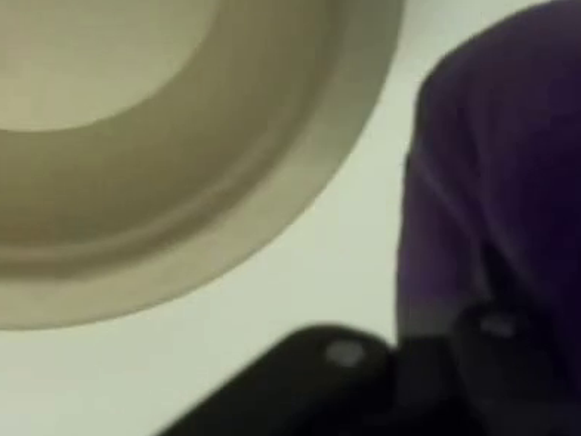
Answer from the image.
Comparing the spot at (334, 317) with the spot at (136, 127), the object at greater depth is the spot at (334, 317).
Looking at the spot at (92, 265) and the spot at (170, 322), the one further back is the spot at (170, 322).
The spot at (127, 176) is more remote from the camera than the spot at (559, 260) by 128 mm.
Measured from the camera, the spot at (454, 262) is 153 mm away.
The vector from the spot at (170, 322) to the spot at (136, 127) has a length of 63 mm.
